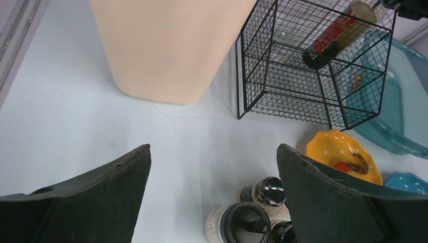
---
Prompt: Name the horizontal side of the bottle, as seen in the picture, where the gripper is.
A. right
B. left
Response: B.

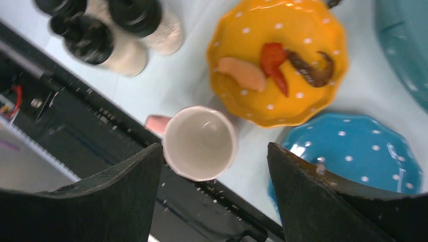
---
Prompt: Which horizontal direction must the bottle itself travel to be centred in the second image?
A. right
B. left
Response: A.

